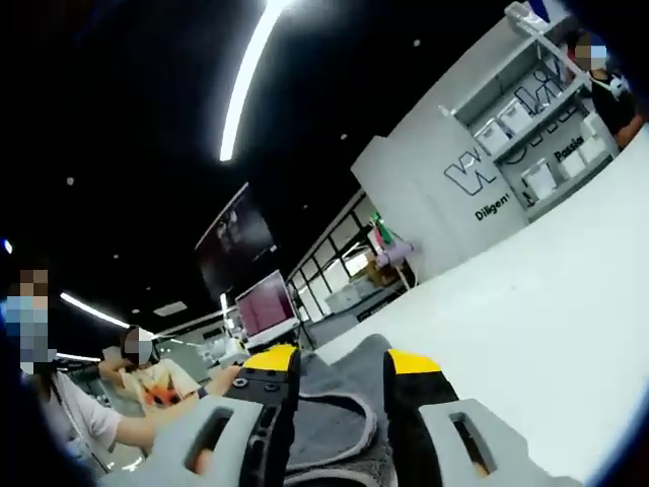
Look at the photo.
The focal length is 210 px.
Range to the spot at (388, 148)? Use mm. Estimated at 2703 millimetres.
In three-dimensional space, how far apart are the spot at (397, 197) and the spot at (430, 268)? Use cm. About 104.9 centimetres apart.
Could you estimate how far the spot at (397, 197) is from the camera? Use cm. 276.7 centimetres from the camera.
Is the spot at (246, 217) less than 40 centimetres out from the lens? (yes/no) no
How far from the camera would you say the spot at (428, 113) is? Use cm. 219.5 centimetres from the camera.
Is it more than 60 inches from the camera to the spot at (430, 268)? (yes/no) yes
